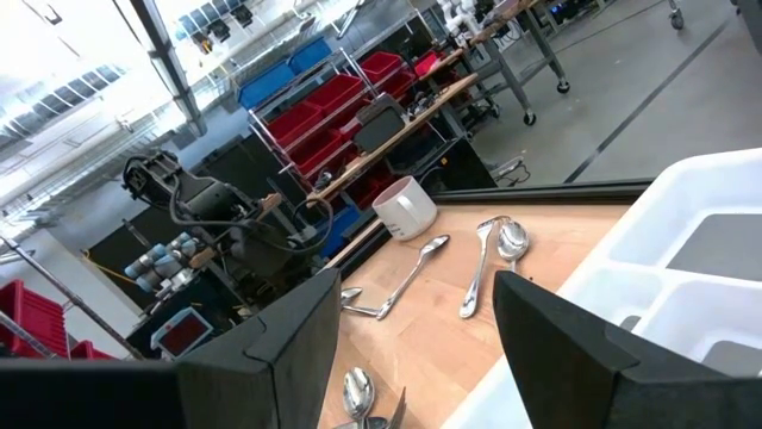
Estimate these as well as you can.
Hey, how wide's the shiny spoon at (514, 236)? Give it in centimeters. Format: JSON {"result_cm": 3.6}
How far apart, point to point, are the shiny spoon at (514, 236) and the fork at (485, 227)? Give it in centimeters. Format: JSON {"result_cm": 6.7}
